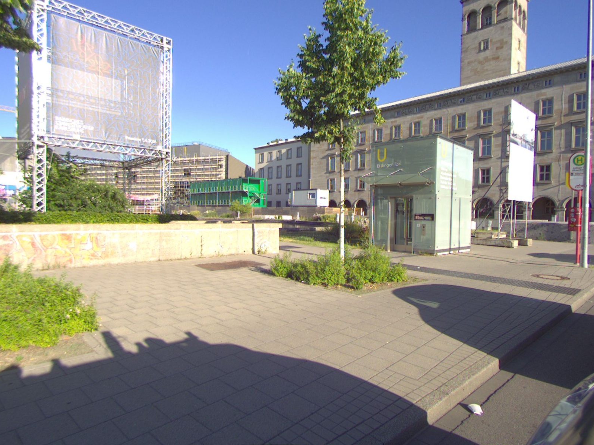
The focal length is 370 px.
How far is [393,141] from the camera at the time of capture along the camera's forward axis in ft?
48.3

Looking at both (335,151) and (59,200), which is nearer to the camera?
(59,200)

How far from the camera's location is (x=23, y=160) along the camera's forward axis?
16.1m

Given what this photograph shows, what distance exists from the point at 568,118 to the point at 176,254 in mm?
54926

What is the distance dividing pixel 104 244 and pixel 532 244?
19.9 meters

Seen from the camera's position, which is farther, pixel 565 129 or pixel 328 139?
pixel 565 129

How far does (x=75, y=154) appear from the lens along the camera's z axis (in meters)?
18.1

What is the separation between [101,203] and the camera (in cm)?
1441

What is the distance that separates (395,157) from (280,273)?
343 inches

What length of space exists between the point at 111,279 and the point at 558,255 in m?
15.5

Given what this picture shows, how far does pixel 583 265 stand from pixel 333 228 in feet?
34.6

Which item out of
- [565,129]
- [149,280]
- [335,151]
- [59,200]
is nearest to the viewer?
[149,280]

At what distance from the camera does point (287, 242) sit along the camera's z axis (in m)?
15.8

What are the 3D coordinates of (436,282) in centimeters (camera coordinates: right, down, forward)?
(297, 122, 806)

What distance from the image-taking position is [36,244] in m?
7.37

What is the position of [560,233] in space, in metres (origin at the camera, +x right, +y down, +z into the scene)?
(17.16, 0.68, 25.09)

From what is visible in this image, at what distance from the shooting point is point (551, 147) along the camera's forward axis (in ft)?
161

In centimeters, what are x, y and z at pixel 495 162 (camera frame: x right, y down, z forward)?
(2805, -816, 5378)

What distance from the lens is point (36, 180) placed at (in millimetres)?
12702

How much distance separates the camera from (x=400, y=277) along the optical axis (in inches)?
321

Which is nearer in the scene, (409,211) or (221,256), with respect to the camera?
(221,256)

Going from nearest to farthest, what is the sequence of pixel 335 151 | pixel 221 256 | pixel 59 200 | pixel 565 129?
pixel 221 256 < pixel 59 200 < pixel 565 129 < pixel 335 151

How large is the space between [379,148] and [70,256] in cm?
1162
